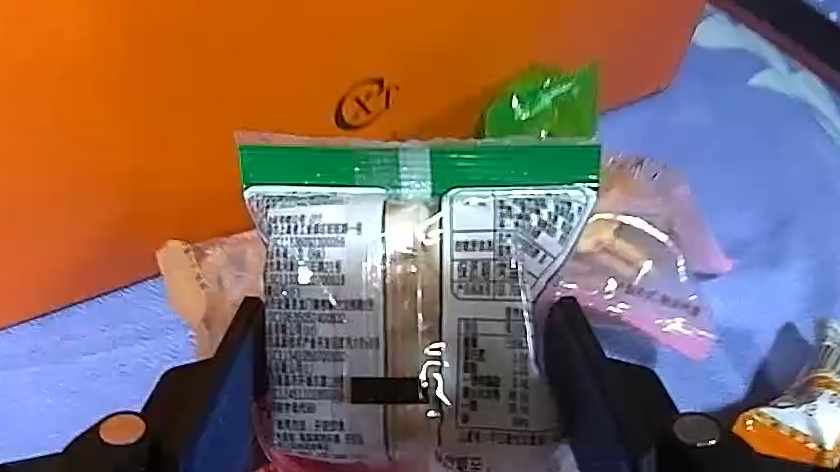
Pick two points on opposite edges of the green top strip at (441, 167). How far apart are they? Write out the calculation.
Actual span ≈ 7.0 cm
Opposite edges: (240, 170), (599, 166)
Span in pixels = √((599 - 240)² + (170 - 166)²) = 359 px
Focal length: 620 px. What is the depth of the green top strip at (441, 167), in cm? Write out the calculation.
Depth = focal length × actual span / span in pixels = 620 × 7.0 / 359 = 12.1 cm
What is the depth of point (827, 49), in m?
0.329
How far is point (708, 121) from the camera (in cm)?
27.3
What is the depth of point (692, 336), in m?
0.146
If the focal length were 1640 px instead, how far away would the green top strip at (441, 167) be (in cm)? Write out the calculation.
Depth = focal length × actual span / span in pixels = 1640 × 7.0 / 359 = 32.0 cm
